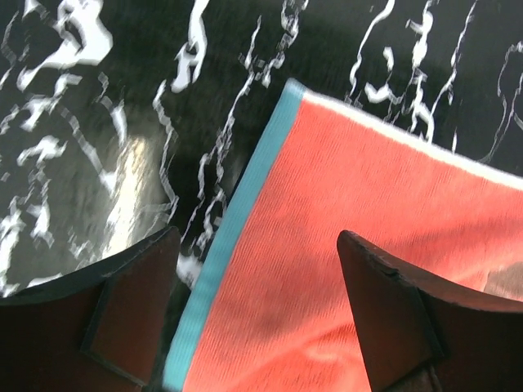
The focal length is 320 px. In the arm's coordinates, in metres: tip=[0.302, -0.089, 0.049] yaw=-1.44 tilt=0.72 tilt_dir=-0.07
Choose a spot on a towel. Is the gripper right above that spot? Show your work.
Towel: pixel (267, 322)
Where the gripper would land: (249, 224)
Error right in the image ≈ 0.010 m
Error up in the image ≈ -0.058 m
Image right, in the arm's axes = (cos(yaw), sin(yaw)) = (cos(-1.44), sin(-1.44)) = (0.130, -0.991)
Image up, in the arm's axes = (-sin(yaw), cos(yaw)) = (0.991, 0.130)
Move = error right × image right + error up × image up = 0.010 × (0.130, -0.991) + (-0.058) × (0.991, 0.130) = (-0.056, -0.017) m
Target = tip + move = (0.302, -0.089) + (-0.056, -0.017) = (0.246, -0.106) m
Distance to move = √((-0.056)² + (-0.017)²) = 0.059 m
Lined up (within 0.02 m)? 0.059 ≥ 0.02, so no
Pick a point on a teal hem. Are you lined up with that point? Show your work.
Teal hem: pixel (185, 340)
Where the gripper would land: (249, 224)
Error right in the image ≈ -0.037 m
Error up in the image ≈ -0.070 m
Image right, in the arm's axes = (cos(yaw), sin(yaw)) = (cos(-1.44), sin(-1.44)) = (0.130, -0.991)
Image up, in the arm's axes = (-sin(yaw), cos(yaw)) = (0.991, 0.130)
Move = error right × image right + error up × image up = -0.037 × (0.130, -0.991) + (-0.070) × (0.991, 0.130) = (-0.074, 0.028) m
Target = tip + move = (0.302, -0.089) + (-0.074, 0.028) = (0.228, -0.061) m
Distance to move = √((-0.074)² + 0.028²) = 0.079 m
Lined up (within 0.02 m)? 0.079 ≥ 0.02, so no
